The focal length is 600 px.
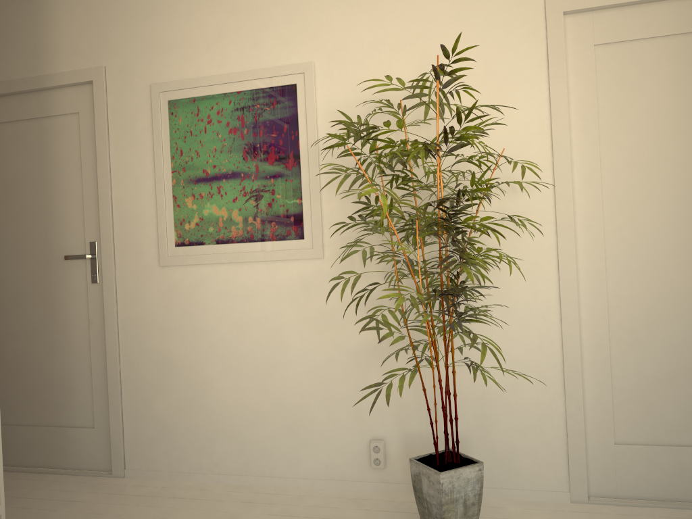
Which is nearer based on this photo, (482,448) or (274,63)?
(482,448)

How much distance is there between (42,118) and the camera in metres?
3.10

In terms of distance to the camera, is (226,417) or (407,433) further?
(226,417)

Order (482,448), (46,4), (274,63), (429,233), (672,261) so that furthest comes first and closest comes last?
(46,4) → (274,63) → (482,448) → (672,261) → (429,233)

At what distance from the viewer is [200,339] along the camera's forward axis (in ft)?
9.31

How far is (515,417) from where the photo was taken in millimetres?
2467

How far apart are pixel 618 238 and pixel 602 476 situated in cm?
96

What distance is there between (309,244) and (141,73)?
47.0 inches

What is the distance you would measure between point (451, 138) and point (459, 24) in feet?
1.91

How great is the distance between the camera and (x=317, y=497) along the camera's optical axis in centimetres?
259

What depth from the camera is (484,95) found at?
8.15ft

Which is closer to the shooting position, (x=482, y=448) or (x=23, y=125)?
(x=482, y=448)

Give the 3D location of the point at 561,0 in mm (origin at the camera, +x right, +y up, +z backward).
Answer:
(862, 1017, -2393)

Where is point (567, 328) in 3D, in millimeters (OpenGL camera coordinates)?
(890, -295, -2402)

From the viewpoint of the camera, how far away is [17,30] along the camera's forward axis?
3091 mm

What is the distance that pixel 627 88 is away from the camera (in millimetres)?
2378

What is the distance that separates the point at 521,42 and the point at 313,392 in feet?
5.70

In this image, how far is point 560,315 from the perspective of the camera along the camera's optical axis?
242 centimetres

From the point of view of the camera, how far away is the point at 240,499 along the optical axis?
2.62 metres

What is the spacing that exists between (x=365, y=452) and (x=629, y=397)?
1.11m

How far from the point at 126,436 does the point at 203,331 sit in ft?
2.22

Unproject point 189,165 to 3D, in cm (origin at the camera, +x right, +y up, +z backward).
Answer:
(-74, 42, -283)

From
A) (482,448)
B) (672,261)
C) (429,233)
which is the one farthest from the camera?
(482,448)
